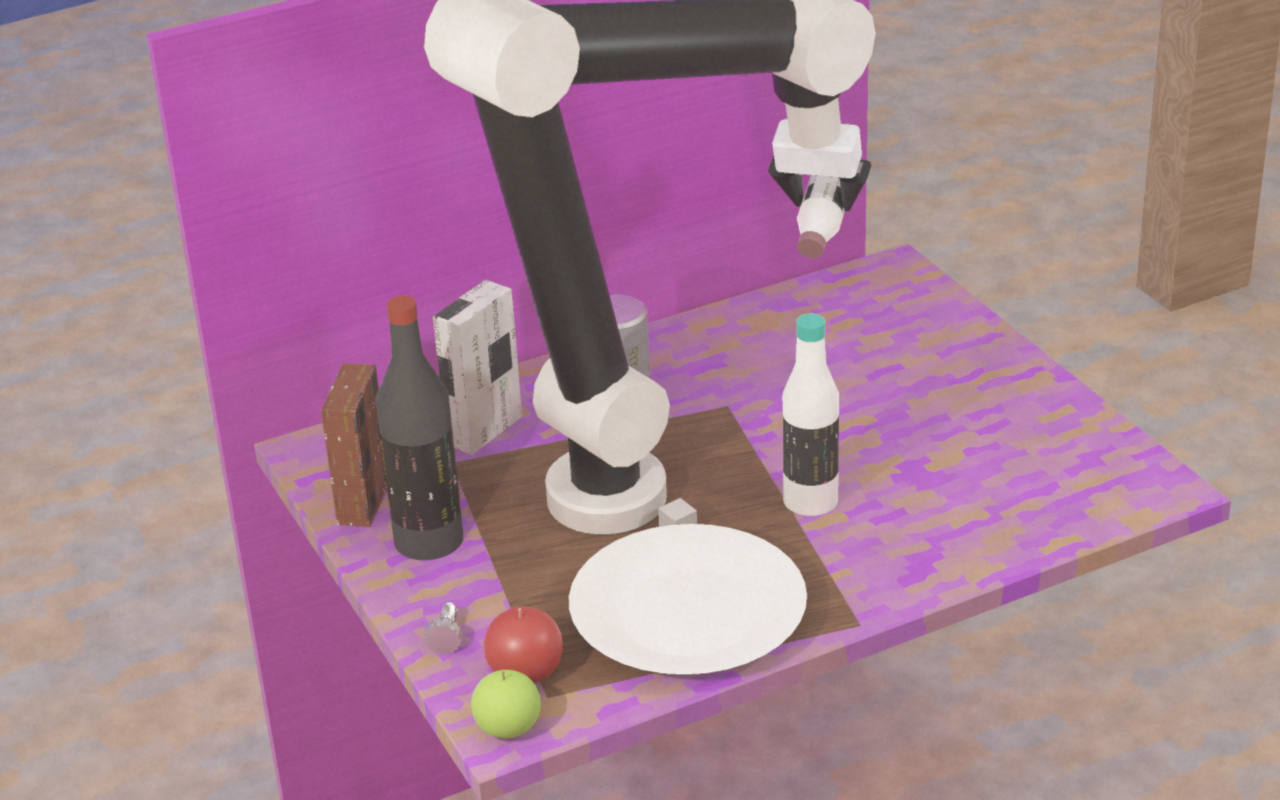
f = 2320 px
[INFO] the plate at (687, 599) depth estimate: 7.9ft
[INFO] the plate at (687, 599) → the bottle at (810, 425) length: 0.8ft
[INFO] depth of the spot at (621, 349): 8.0ft
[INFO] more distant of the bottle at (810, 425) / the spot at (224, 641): the spot at (224, 641)
